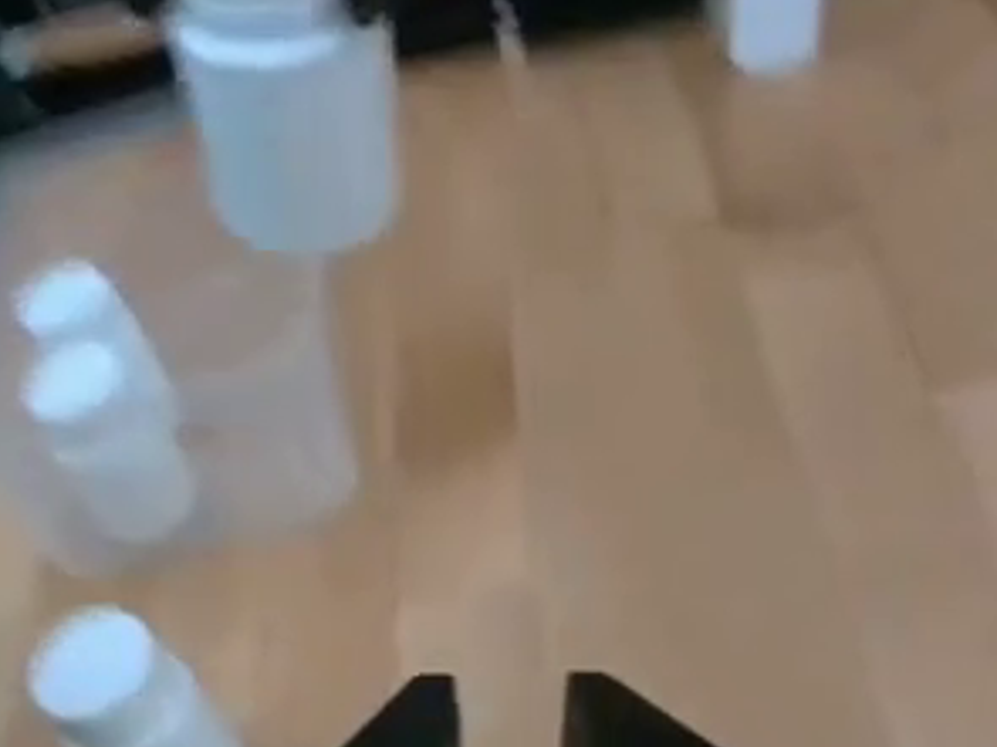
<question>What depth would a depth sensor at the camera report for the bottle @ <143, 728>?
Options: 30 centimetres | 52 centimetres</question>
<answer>30 centimetres</answer>
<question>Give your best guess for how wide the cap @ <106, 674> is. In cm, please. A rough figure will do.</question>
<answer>3 centimetres</answer>
